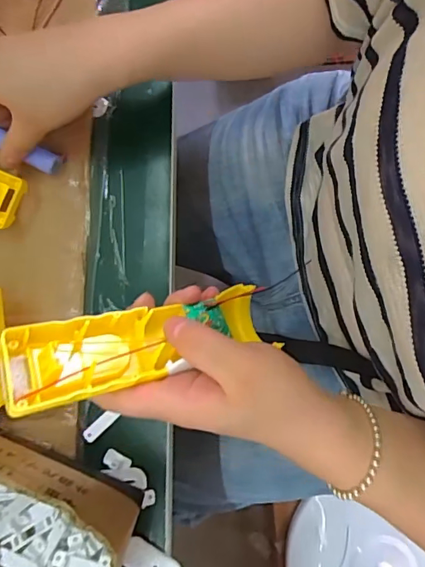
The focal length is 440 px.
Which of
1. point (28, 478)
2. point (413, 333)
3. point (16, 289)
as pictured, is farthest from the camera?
point (16, 289)

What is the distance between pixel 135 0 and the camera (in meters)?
0.398

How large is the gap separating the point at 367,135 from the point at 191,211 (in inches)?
11.27

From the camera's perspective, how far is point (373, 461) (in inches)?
10.89

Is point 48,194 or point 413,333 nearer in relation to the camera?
point 413,333

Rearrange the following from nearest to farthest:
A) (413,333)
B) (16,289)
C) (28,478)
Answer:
(413,333) < (28,478) < (16,289)

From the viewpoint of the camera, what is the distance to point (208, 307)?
0.992ft

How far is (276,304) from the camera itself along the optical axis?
47.8 cm

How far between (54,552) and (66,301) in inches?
6.52

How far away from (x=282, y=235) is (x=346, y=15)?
228 mm

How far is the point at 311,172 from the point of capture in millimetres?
424

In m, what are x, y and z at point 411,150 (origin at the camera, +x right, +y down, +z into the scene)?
(0.104, -0.069, 0.212)

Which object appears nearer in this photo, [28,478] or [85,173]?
[28,478]

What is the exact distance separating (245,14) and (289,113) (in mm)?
166

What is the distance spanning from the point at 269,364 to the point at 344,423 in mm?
65

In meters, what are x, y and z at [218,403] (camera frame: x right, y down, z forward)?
(0.005, 0.063, 0.259)

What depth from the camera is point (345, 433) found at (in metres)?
0.279

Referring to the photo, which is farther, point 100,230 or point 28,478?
point 100,230

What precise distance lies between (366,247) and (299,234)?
0.171m

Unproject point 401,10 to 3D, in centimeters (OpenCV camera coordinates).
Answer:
(11.0, -15.9, 22.4)

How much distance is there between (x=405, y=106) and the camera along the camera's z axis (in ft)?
0.694

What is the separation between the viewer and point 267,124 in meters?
0.467

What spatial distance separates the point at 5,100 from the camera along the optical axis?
0.319 m
